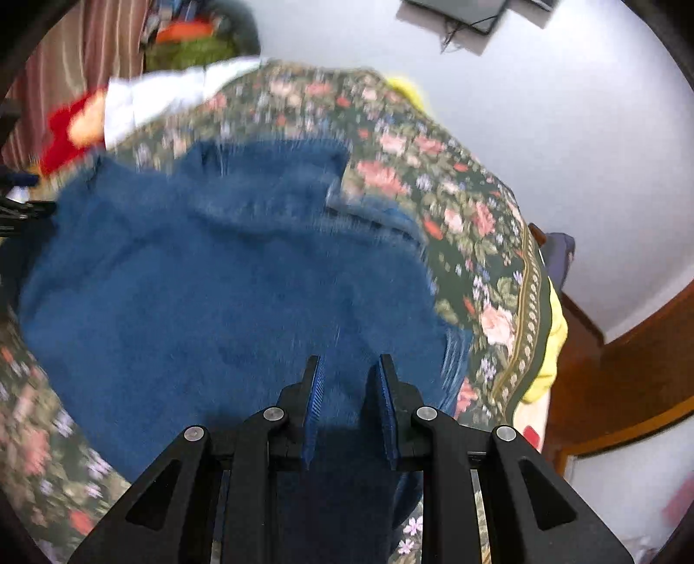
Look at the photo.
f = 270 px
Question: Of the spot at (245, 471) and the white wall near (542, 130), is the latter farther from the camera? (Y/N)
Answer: Y

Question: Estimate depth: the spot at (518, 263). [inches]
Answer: Close to 13.1in.

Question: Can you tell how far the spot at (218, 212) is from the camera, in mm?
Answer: About 183mm from the camera.

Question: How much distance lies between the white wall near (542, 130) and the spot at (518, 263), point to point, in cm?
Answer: Roughly 104.7cm.

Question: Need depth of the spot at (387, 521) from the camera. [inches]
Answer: The depth is 3.6in.

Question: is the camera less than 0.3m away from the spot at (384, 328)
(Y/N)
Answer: Y

